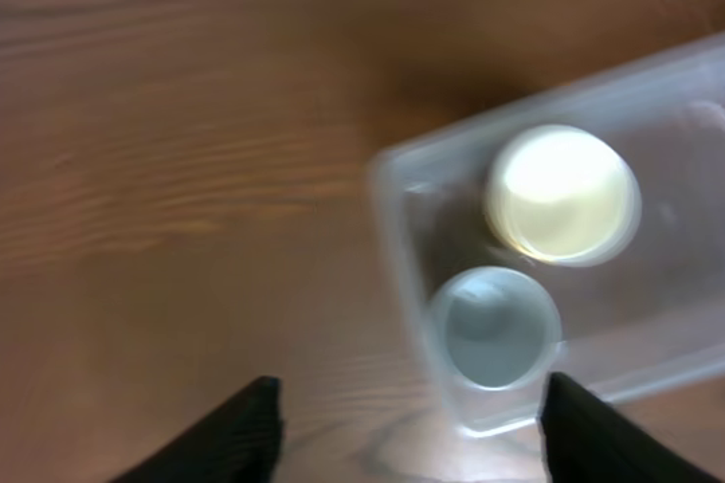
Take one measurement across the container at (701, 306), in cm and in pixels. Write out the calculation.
Actual size ≈ 26.2 cm
Edges: (591, 78), (680, 384)
Apparent size = √((680 − 591)² + (384 − 78)²) = 319 px
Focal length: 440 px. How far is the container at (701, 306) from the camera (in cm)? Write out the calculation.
Distance = focal length × actual size ÷ apparent size = 440 × 26.2 ÷ 319 = 36.1 cm
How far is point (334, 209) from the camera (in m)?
0.374
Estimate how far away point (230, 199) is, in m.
0.379
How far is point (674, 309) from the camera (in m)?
0.353
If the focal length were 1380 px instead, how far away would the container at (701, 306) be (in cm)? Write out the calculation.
Distance = focal length × actual size ÷ apparent size = 1380 × 26.2 ÷ 319 = 113.3 cm
